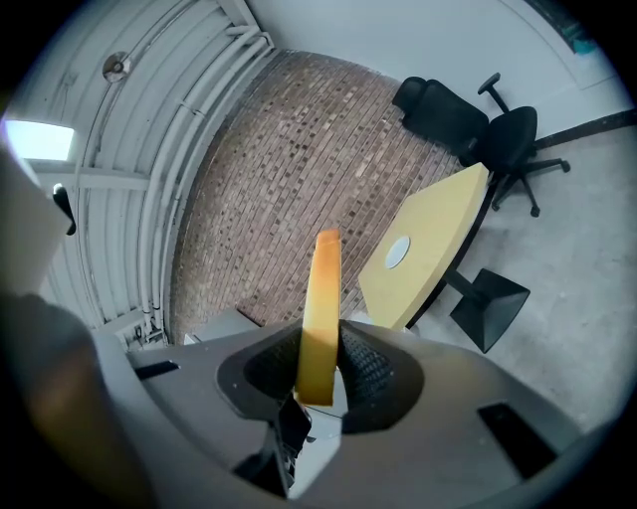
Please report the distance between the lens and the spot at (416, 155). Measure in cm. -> Looks like 95.9 centimetres.
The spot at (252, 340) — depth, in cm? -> I'd say 7.0 centimetres.
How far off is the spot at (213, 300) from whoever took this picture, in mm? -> Approximately 1526 millimetres.
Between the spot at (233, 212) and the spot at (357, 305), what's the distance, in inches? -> Straight line: 56.1 inches.
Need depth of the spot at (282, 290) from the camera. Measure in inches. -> It's 52.6 inches away.
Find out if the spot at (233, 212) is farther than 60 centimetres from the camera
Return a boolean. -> True
